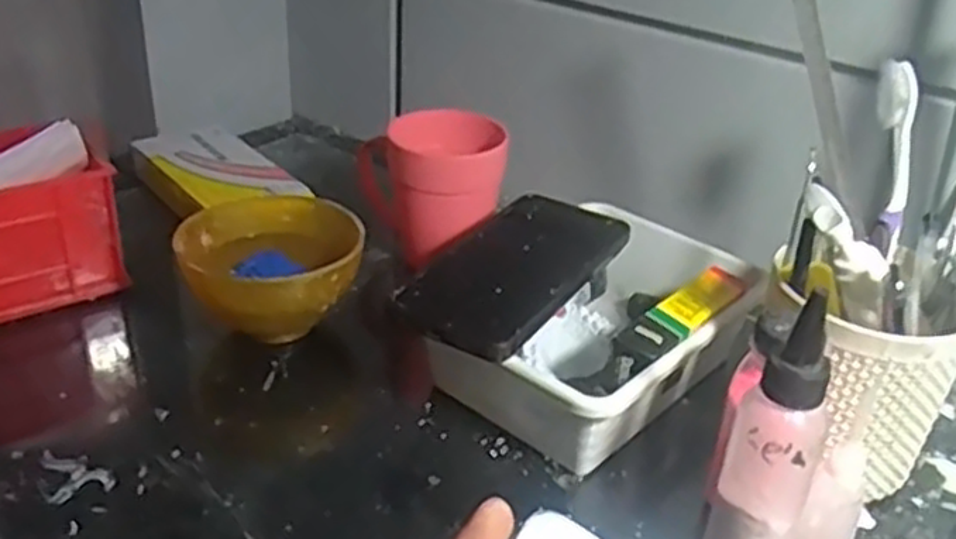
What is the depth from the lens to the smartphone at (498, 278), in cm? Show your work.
Edge pixels: (437, 340), (578, 206)
Physical size across the line of sight ≈ 11.2 cm
Size in the image = √((578 − 437)² + (340 − 206)²) = 195 px
Focal length ≈ 920 px
Depth = focal length × physical size ÷ size in the image = 920 × 11.2 ÷ 195 = 52.8 cm
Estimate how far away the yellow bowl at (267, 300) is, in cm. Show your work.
Edge pixels: (171, 245), (364, 245)
Physical size across the line of sight ≈ 12.0 cm
Size in the image = 364 − 171 = 193 px
Depth = focal length × physical size ÷ size in the image = 920 × 12.0 ÷ 193 = 57.2 cm
